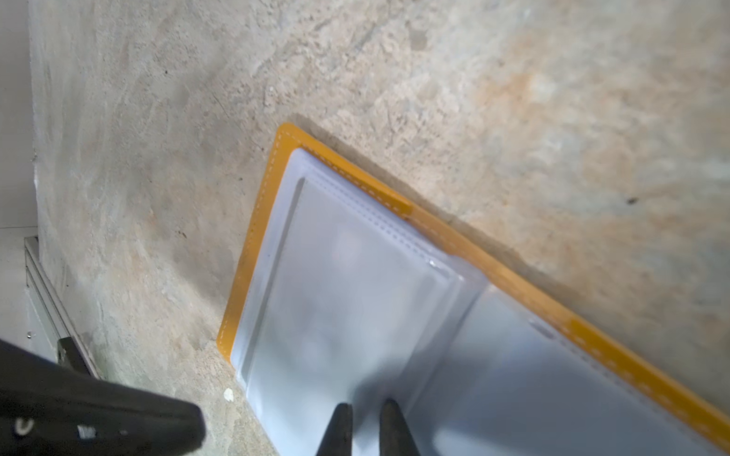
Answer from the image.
Query: Next, the distance between the spot at pixel [348, 387] and the spot at pixel [289, 379]. Use m. Answer in a sentence.
Result: The real-world distance between the spot at pixel [348, 387] and the spot at pixel [289, 379] is approximately 0.033 m.
Query: Give me the depth of the spot at pixel [93, 352]. Use m. Answer in a sentence.
Result: The distance between the lens and the spot at pixel [93, 352] is 0.300 m.
Query: distance camera the spot at pixel [348, 387]
Use m. Answer in a sentence.
Result: In this image, the depth of the spot at pixel [348, 387] is roughly 0.109 m.
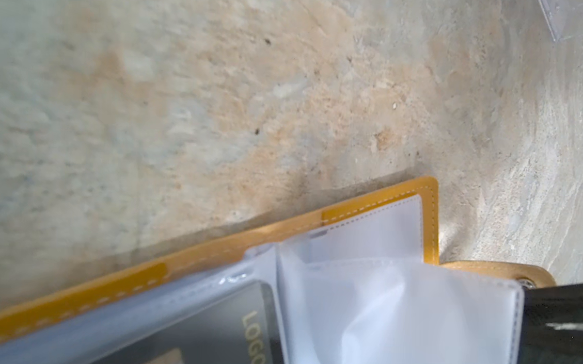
Query: Next, the distance between the spot at pixel [177, 172] and the spot at pixel [149, 188]. Use m. Answer in a sentence.
Result: The real-world distance between the spot at pixel [177, 172] and the spot at pixel [149, 188] is approximately 0.006 m.
Query: Give me the depth of the spot at pixel [149, 188]. Use m. Answer in a sentence.
Result: The distance between the lens and the spot at pixel [149, 188] is 0.078 m.
Query: distance camera the spot at pixel [164, 181]
Use m. Answer in a sentence.
Result: In this image, the depth of the spot at pixel [164, 181] is roughly 0.079 m.
